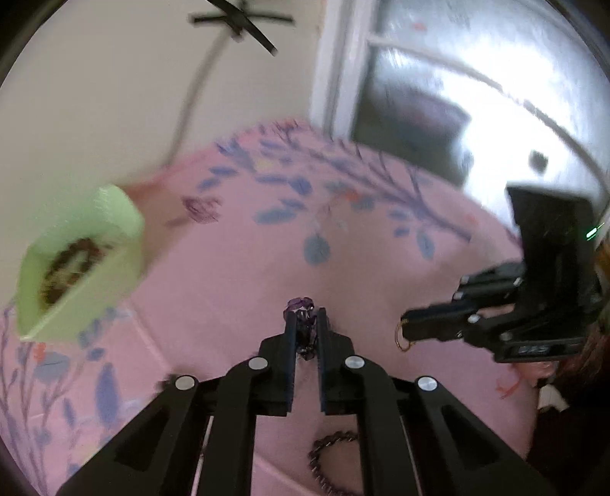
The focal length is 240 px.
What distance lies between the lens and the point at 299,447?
0.361 feet

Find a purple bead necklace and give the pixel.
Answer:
(304, 332)

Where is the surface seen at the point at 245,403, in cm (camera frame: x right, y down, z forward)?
(-1.7, 4.3, 5.4)

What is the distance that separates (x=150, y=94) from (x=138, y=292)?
260mm

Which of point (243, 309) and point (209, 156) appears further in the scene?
point (209, 156)

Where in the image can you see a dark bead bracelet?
[68, 267]

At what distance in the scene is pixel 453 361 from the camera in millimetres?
156

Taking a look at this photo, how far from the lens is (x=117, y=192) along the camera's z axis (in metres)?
0.21

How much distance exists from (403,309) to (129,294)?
25.4cm

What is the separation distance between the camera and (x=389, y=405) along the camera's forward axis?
0.05 metres

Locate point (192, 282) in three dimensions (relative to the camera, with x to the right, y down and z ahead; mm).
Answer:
(-101, 30, 192)

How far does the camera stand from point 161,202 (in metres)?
0.28

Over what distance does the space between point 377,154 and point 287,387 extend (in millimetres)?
456

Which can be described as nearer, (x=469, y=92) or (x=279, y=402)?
(x=279, y=402)

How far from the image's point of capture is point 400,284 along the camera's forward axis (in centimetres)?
21.0

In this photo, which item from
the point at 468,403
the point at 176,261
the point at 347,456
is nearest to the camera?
the point at 347,456

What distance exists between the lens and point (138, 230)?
158 mm

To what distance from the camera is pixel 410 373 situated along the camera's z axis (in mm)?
150

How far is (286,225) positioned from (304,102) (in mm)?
421
